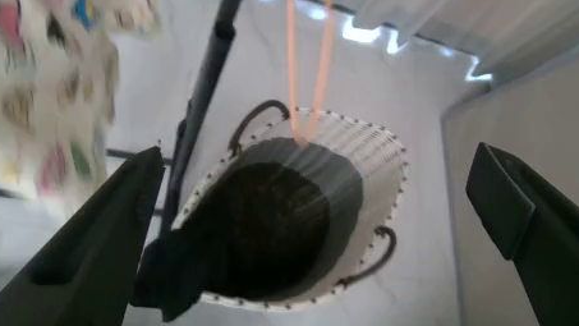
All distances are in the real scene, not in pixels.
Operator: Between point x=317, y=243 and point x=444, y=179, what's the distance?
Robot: 0.64m
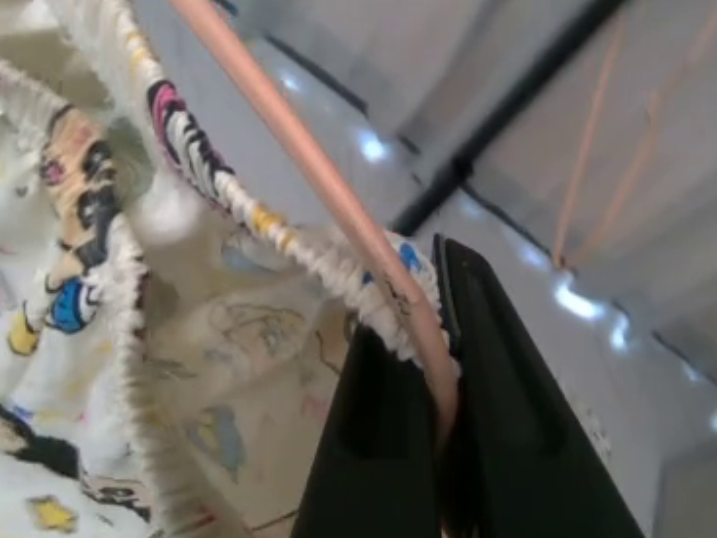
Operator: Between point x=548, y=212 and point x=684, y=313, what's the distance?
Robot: 0.42m
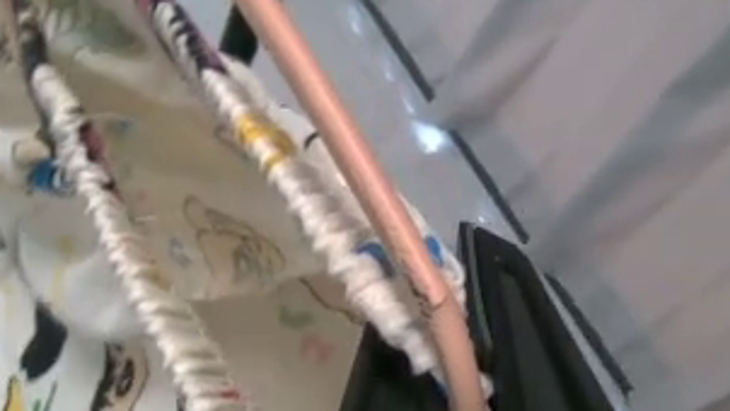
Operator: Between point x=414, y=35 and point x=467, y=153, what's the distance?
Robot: 0.33m
